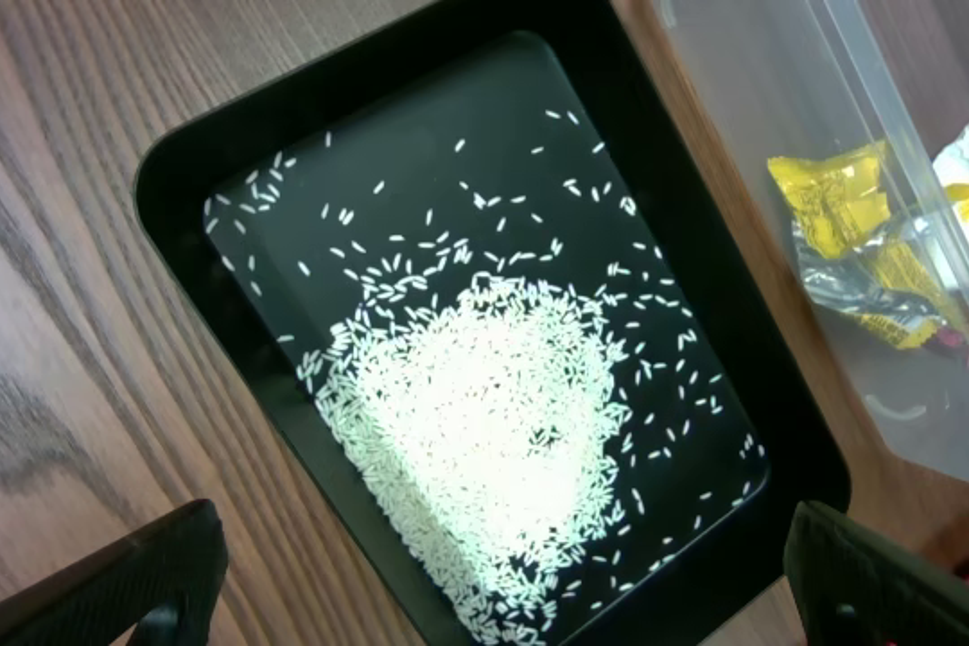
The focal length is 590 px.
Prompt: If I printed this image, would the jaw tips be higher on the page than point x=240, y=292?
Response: no

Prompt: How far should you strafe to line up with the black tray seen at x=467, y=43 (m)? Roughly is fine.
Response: 0.02m to the left

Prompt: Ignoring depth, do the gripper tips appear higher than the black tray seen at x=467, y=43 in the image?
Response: no

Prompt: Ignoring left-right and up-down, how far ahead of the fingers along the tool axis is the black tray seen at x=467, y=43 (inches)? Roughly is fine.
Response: 8in

